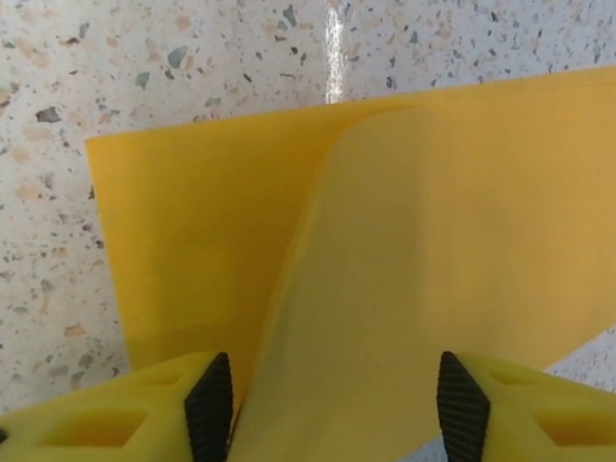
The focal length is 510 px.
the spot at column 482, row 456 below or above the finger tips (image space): below
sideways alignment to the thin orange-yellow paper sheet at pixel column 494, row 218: right: 0.047 metres
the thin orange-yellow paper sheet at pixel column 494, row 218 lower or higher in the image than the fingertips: higher
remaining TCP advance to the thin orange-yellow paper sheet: 0.061 metres
